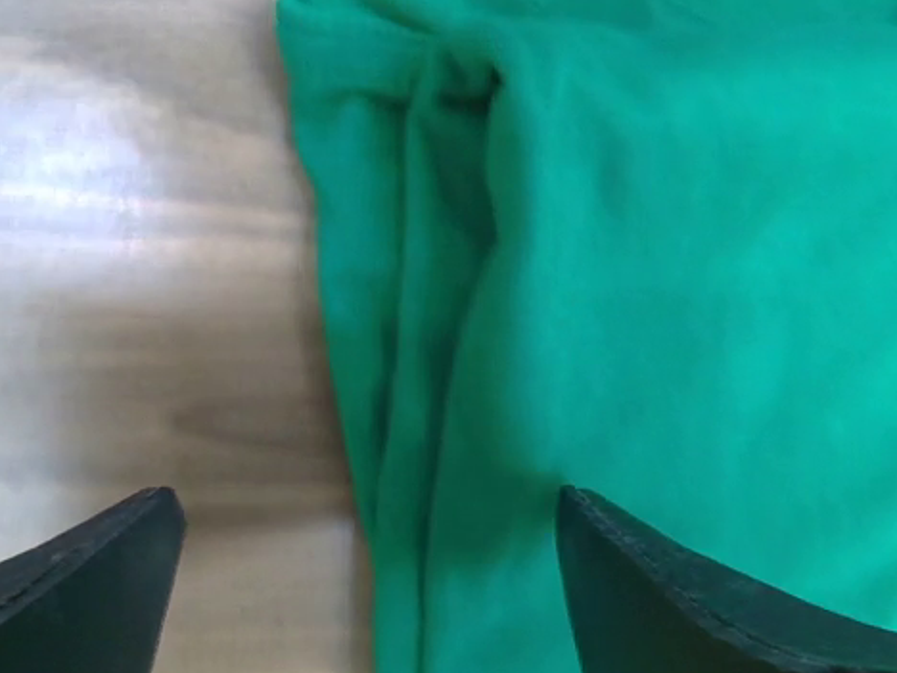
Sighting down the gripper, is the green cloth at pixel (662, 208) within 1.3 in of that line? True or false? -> false
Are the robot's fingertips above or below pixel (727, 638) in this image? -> above
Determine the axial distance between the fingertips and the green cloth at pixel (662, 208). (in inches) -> 1.3 in
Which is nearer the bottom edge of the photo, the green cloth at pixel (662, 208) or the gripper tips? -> the gripper tips
